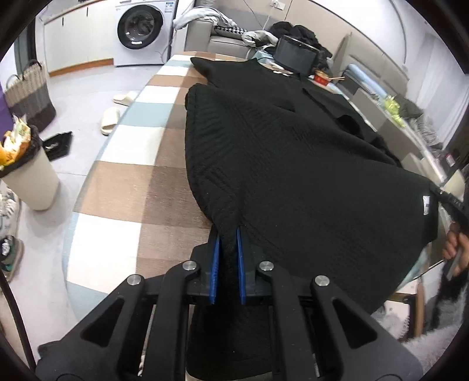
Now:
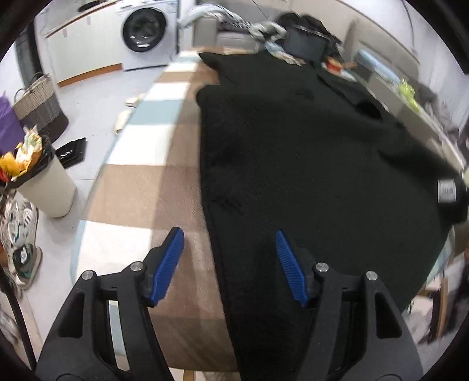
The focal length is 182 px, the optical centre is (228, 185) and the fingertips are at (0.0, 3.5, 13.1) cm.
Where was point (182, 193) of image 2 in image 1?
[170, 191]
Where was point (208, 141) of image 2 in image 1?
[195, 142]
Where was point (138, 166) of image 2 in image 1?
[129, 164]
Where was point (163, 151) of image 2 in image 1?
[153, 152]
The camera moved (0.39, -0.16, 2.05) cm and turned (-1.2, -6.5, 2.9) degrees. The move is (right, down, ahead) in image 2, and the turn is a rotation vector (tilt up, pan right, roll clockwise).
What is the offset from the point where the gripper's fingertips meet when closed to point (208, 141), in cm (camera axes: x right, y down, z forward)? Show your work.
Match in image 1: (195, 142)
Lens distortion: small
With the camera's turn undone = (195, 142) rotated by (1.2, 6.5, -2.9) degrees = (214, 140)
Shift in x = 214 - 208 = 6 px, too small to triangulate
Estimated depth ~ 18.0 cm
Right of the camera ~ -2.1 cm
Down from the camera ~ -4.5 cm
From the fingertips = (right, down, depth) - fingertips = (-2.1, -4.5, 18.0) - (0.0, 3.5, 13.1) = (-2.1, -8.0, 4.9) cm
Between the fingers? no
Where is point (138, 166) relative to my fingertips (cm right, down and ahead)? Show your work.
Match in image 1: (129, 164)
Lens distortion: too large to triangulate
Estimated depth ~ 18.8 cm
Right of the camera ~ -10.3 cm
Down from the camera ~ -2.2 cm
From the fingertips = (right, down, depth) - fingertips = (-10.3, -2.2, 18.8) - (0.0, 3.5, 13.1) = (-10.3, -5.7, 5.7) cm
Between the fingers? no
